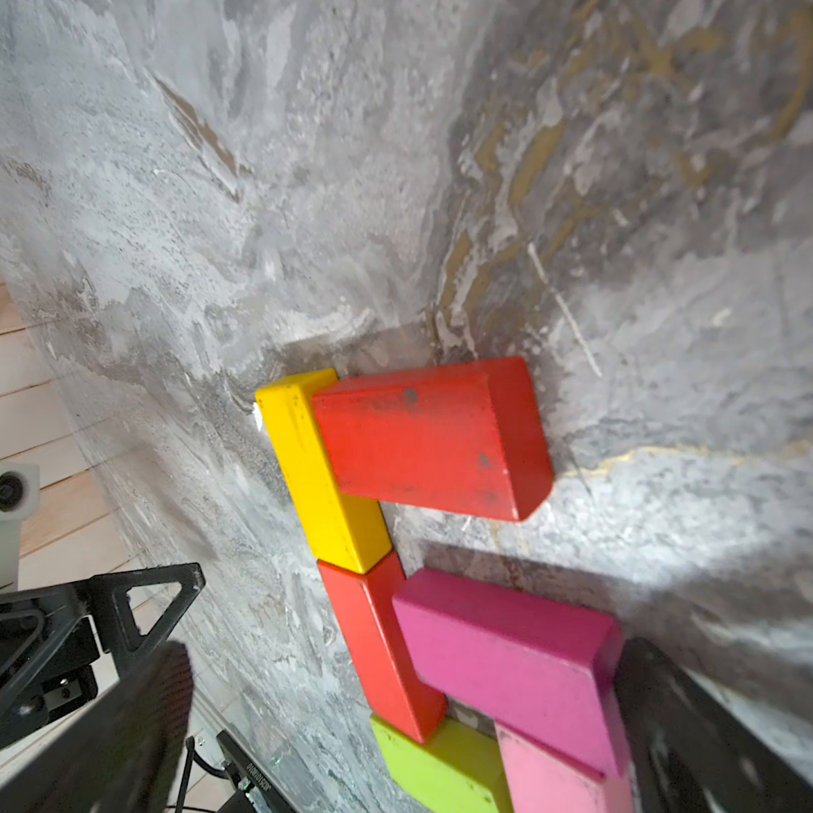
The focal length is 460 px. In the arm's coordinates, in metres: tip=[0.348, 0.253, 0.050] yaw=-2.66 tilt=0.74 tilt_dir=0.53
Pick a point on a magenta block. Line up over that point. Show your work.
Magenta block: at (502, 663)
Where the gripper would land: (510, 560)
Gap right in the picture ~ 0.009 m
Gap up in the picture ~ -0.014 m
Picture right, in the arm's axes = (cos(yaw), sin(yaw)) = (cos(-2.66), sin(-2.66)) = (-0.886, -0.463)
Picture up, in the arm's axes = (-sin(yaw), cos(yaw)) = (0.463, -0.886)
Move = gap right * picture right + gap up * picture up = 0.009 * (-0.886, -0.463) + (-0.014) * (0.463, -0.886) = (-0.014, 0.008) m
New position = tip + move = (0.348, 0.253) + (-0.014, 0.008) = (0.334, 0.261) m
Distance to move = sqrt((-0.014)**2 + 0.008**2) = 0.016 m
Lined up to begin with (within 0.02 m)? 0.016 < 0.02, so yes
